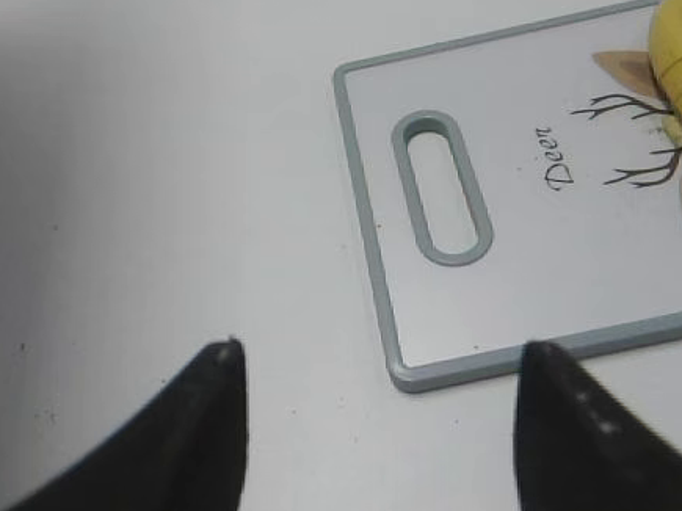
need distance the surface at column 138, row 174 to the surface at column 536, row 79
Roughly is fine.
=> 10 inches.
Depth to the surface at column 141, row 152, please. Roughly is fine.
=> 18 inches.
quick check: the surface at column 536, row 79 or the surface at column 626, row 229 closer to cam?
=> The surface at column 626, row 229.
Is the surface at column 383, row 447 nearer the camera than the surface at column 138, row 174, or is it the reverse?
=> The surface at column 383, row 447.
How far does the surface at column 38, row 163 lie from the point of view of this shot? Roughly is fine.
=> 19 inches.
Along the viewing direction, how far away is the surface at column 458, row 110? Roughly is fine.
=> 17 inches.
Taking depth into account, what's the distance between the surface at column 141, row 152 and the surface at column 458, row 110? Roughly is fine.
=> 8 inches.
